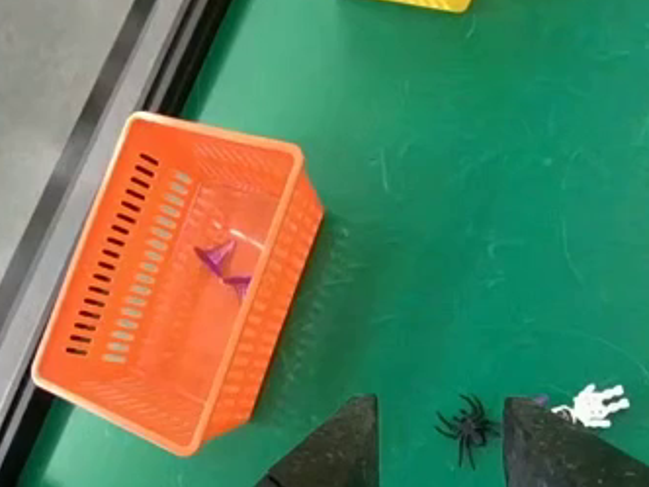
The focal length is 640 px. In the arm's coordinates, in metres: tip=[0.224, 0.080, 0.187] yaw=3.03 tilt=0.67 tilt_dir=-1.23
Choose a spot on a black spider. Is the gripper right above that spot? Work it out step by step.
Black spider: pixel (468, 425)
Spot straight below the gripper: (548, 450)
Error right in the image ≈ -0.036 m
Error up in the image ≈ 0.012 m
Image right, in the arm's axes = (cos(yaw), sin(yaw)) = (cos(3.03), sin(3.03)) = (-0.994, 0.111)
Image up, in the arm's axes = (-sin(yaw), cos(yaw)) = (-0.111, -0.994)
Move = error right × image right + error up × image up = -0.036 × (-0.994, 0.111) + 0.012 × (-0.111, -0.994) = (0.034, -0.016) m
Target = tip + move = (0.224, 0.080) + (0.034, -0.016) = (0.258, 0.064) m
Distance to move = √(0.034² + (-0.016)²) = 0.038 m
Lined up (within 0.02 m)? 0.038 ≥ 0.02, so no
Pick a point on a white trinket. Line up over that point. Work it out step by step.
White trinket: pixel (597, 409)
Spot straight below the gripper: (548, 450)
Error right in the image ≈ 0.023 m
Error up in the image ≈ 0.017 m
Image right, in the arm's axes = (cos(yaw), sin(yaw)) = (cos(3.03), sin(3.03)) = (-0.994, 0.111)
Image up, in the arm's axes = (-sin(yaw), cos(yaw)) = (-0.111, -0.994)
Move = error right × image right + error up × image up = 0.023 × (-0.994, 0.111) + 0.017 × (-0.111, -0.994) = (-0.025, -0.014) m
Target = tip + move = (0.224, 0.080) + (-0.025, -0.014) = (0.199, 0.066) m
Distance to move = √((-0.025)² + (-0.014)²) = 0.029 m
Lined up already (within 0.02 m)? 0.029 ≥ 0.02, so no
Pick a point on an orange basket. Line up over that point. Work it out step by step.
Orange basket: pixel (176, 276)
Spot straight below the gripper: (548, 450)
Error right in the image ≈ -0.205 m
Error up in the image ≈ 0.102 m
Image right, in the arm's axes = (cos(yaw), sin(yaw)) = (cos(3.03), sin(3.03)) = (-0.994, 0.111)
Image up, in the arm's axes = (-sin(yaw), cos(yaw)) = (-0.111, -0.994)
Move = error right × image right + error up × image up = -0.205 × (-0.994, 0.111) + 0.102 × (-0.111, -0.994) = (0.192, -0.124) m
Target = tip + move = (0.224, 0.080) + (0.192, -0.124) = (0.416, -0.044) m
Distance to move = √(0.192² + (-0.124)²) = 0.229 m
Lined up already (within 0.02 m)? 0.229 ≥ 0.02, so no
